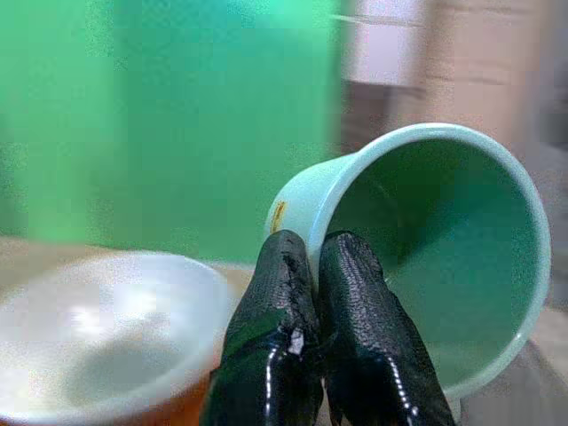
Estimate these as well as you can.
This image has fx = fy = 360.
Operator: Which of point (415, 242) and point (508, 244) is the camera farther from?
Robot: Point (415, 242).
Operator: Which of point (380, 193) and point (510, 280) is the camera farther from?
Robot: Point (380, 193).
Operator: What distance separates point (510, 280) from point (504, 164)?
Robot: ~37 mm.
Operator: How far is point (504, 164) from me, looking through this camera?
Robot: ~96 mm.
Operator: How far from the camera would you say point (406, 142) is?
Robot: ~91 mm.
